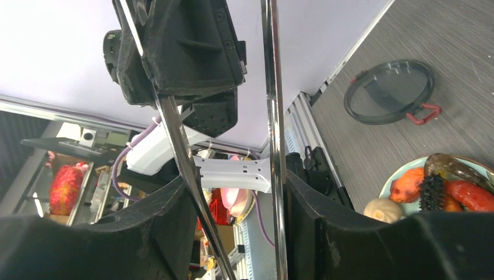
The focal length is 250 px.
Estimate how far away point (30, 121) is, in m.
3.580
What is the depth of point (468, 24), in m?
0.384
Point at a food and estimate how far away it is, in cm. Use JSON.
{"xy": [381, 210], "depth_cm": 40.3}
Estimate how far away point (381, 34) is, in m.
0.536
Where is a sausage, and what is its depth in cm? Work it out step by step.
Position in the image: (465, 192)
Opposite edges: (465, 205), (476, 185)
Size in the image = √((476 − 465)² + (205 − 185)²) = 23 px
Actual size ≈ 2.7 cm
Depth = focal length × actual size ÷ size in the image = 250 × 2.7 ÷ 23 = 29.3 cm
